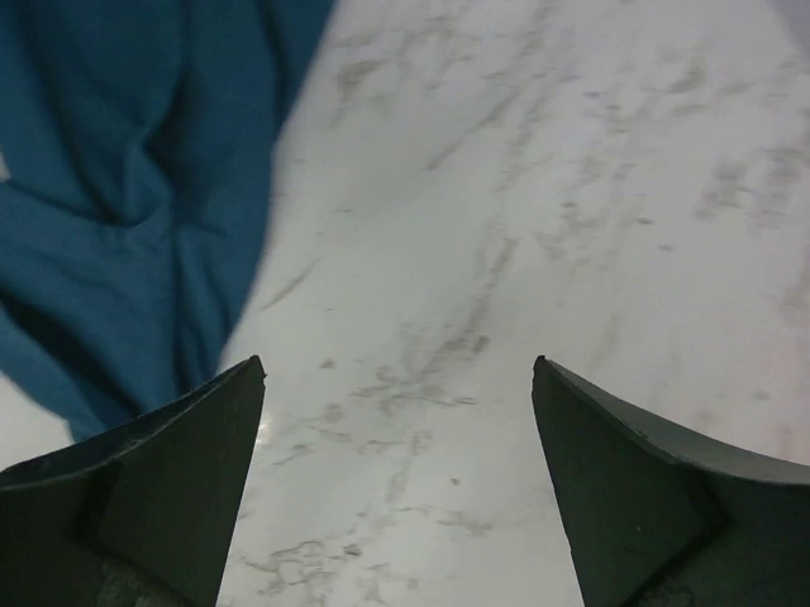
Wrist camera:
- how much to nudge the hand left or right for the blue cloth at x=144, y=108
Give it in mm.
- Left: 137 mm
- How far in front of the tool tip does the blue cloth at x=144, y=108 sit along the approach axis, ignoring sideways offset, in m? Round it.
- Approx. 0.17 m
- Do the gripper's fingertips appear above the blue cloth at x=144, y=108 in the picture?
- No
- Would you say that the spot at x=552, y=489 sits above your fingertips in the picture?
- No
